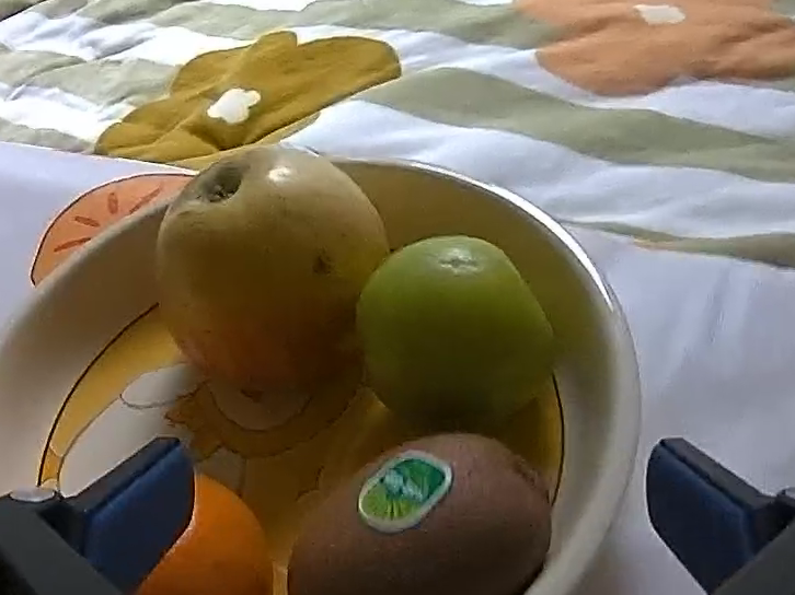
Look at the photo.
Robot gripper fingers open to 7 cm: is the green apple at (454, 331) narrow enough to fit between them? Yes
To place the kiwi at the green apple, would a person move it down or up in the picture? Up
